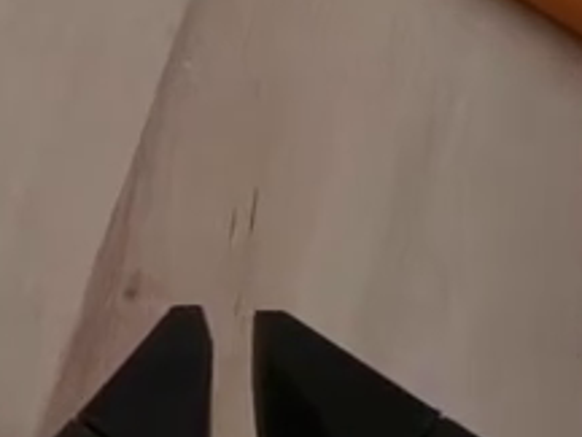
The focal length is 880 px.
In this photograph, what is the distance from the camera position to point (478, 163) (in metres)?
0.25

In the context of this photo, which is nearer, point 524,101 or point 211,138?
point 211,138

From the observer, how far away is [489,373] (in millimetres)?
228

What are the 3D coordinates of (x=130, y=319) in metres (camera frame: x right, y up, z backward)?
(-0.035, -0.022, -0.187)

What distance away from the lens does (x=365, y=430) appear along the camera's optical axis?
2.94 inches

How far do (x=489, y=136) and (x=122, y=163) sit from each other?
0.11m

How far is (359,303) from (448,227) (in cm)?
3.6

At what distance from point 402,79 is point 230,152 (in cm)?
5.9

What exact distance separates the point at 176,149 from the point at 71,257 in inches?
1.48

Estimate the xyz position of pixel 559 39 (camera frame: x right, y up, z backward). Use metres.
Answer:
(0.079, 0.054, -0.276)

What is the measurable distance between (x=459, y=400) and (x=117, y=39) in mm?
120

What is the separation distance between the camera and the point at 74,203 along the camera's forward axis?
0.19 m

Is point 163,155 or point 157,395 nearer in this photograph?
point 157,395

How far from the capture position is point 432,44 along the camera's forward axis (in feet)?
0.83

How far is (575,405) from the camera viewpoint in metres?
0.24

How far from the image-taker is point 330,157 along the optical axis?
0.22 metres

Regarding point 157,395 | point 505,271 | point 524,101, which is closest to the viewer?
point 157,395

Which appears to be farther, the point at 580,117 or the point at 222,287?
the point at 580,117

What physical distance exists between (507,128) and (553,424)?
81 millimetres

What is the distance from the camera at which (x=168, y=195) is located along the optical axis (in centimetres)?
20.0

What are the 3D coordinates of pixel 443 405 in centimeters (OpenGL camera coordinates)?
(3.5, -4.5, -21.8)

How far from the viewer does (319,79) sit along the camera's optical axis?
0.23 meters

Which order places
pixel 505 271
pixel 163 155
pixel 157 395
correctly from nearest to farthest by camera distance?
pixel 157 395 < pixel 163 155 < pixel 505 271
